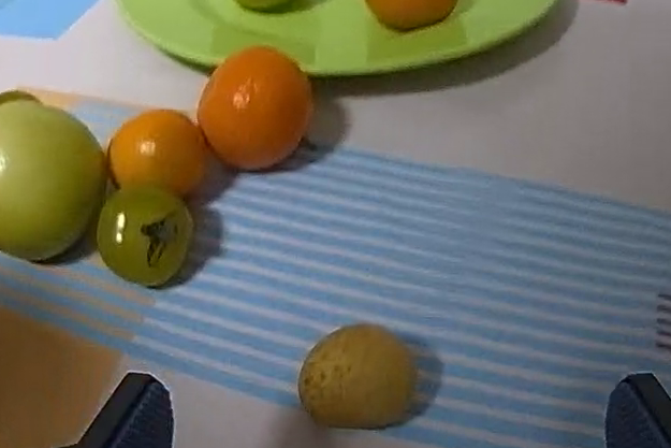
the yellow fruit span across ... 30mm.
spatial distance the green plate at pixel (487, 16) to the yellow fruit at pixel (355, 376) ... 178mm.
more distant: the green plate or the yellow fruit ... The green plate.
